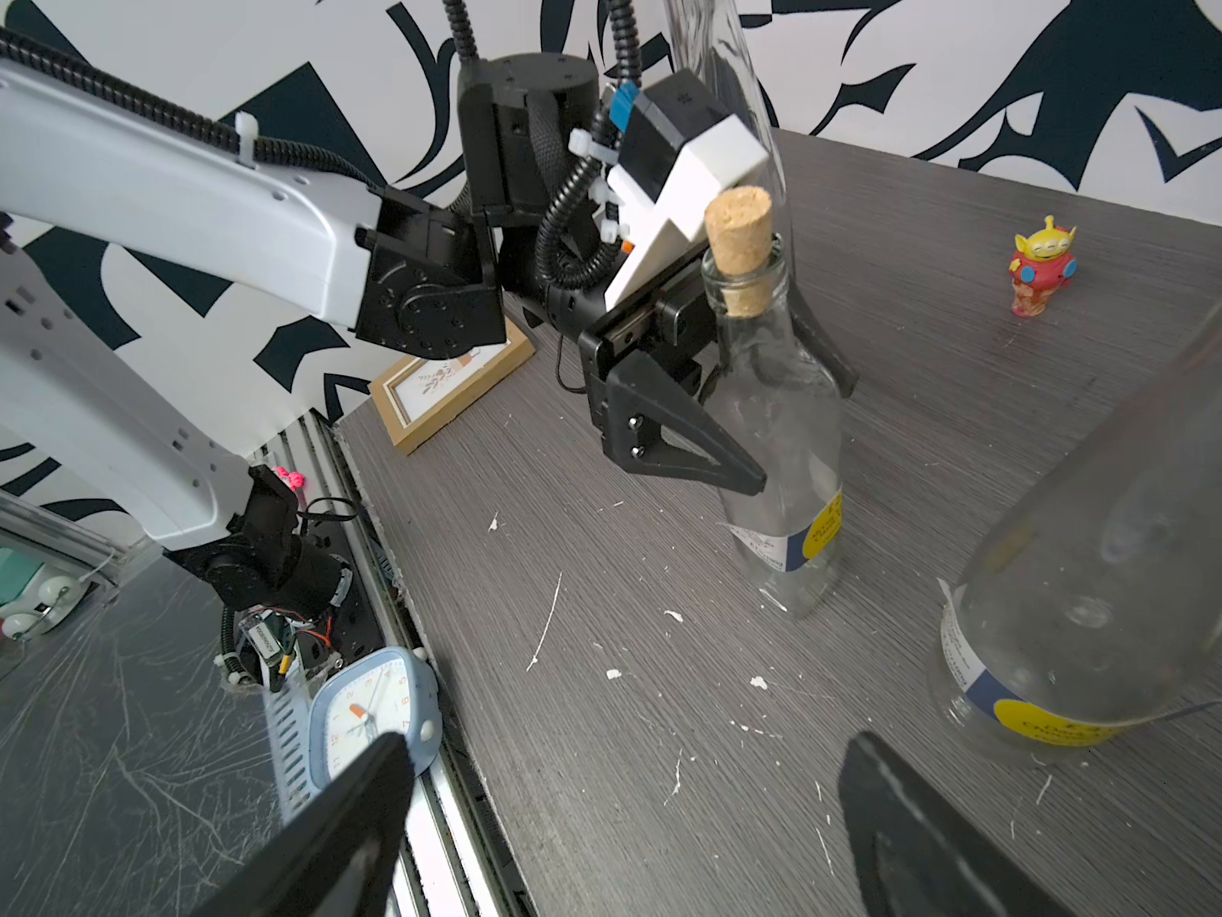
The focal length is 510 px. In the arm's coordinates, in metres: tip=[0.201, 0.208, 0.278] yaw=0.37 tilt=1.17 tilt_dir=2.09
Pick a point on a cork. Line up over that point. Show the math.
Cork: pixel (736, 229)
Where the gripper would land: (789, 861)
Error right in the image ~ 0.037 m, ignoring height (the point only appears left of the landing spot because of the viewpoint)
Error up in the image ~ 0.131 m
Image right, in the arm's axes = (cos(yaw), sin(yaw)) = (cos(0.37), sin(0.37)) = (0.932, 0.362)
Image up, in the arm's axes = (-sin(yaw), cos(yaw)) = (-0.362, 0.932)
Move = error right * image right + error up * image up = 0.037 * (0.932, 0.362) + 0.131 * (-0.362, 0.932) = (-0.013, 0.135) m
Goal = tip + move = (0.201, 0.208) + (-0.013, 0.135) = (0.188, 0.343) m
Distance to move = sqrt((-0.013)**2 + 0.135**2) = 0.136 m
Lined up already (within 0.02 m)? 0.136 >= 0.02, so no
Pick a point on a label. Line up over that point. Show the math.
Label: pixel (796, 541)
Where the gripper would land: (789, 861)
Error right in the image ~ 0.038 m
Error up in the image ~ 0.122 m
Image right, in the arm's axes = (cos(yaw), sin(yaw)) = (cos(0.37), sin(0.37)) = (0.932, 0.362)
Image up, in the arm's axes = (-sin(yaw), cos(yaw)) = (-0.362, 0.932)
Move = error right * image right + error up * image up = 0.038 * (0.932, 0.362) + 0.122 * (-0.362, 0.932) = (-0.009, 0.127) m
Goal = tip + move = (0.201, 0.208) + (-0.009, 0.127) = (0.192, 0.335) m
Distance to move = sqrt((-0.009)**2 + 0.127**2) = 0.127 m
Lined up already (within 0.02 m)? 0.127 >= 0.02, so no
